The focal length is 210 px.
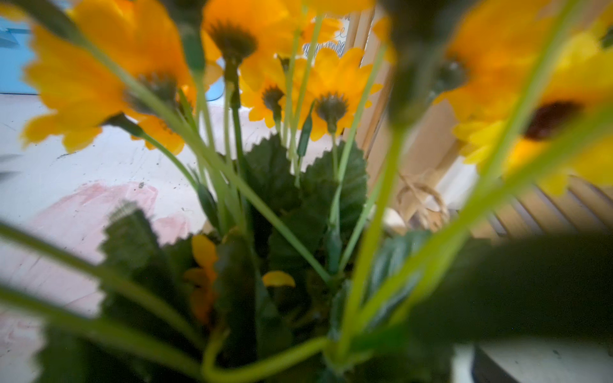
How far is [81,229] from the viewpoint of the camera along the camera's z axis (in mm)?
150

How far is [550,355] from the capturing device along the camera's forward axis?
128 mm

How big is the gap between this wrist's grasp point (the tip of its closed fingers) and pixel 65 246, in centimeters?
16.5

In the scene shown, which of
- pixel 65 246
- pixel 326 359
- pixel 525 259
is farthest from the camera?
pixel 65 246

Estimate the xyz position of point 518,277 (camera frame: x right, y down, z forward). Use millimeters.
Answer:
(37, 14, 36)

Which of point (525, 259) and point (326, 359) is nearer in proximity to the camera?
point (525, 259)

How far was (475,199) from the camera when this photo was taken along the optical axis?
0.048 m

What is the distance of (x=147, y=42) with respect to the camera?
7.7 centimetres

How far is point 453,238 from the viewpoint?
5.1 centimetres

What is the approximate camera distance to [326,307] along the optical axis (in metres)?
0.083

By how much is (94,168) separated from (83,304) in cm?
11.4

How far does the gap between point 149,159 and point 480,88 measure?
0.771ft

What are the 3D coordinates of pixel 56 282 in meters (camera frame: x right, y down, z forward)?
(-0.148, 0.054, 0.129)

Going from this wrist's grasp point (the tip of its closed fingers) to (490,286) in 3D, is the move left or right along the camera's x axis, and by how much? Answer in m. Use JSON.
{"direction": "right", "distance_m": 0.033}

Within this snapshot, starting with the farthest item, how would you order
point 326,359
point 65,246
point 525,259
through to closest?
point 65,246, point 326,359, point 525,259

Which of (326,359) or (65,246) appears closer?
(326,359)

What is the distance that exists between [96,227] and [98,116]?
0.113 metres

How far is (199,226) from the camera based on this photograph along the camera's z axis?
0.525ft

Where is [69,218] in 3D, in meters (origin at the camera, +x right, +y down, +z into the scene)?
(-0.168, 0.022, 0.154)

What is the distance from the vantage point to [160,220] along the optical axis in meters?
0.160

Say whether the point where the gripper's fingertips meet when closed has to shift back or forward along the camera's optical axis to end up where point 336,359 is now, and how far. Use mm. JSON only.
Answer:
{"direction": "back", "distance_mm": 39}

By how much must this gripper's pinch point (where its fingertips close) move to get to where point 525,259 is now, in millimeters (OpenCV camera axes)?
(38, -39, -59)

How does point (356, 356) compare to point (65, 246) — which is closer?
point (356, 356)

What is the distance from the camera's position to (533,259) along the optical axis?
3.6cm

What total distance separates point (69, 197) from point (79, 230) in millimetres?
34

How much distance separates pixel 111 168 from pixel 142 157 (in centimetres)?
2.4
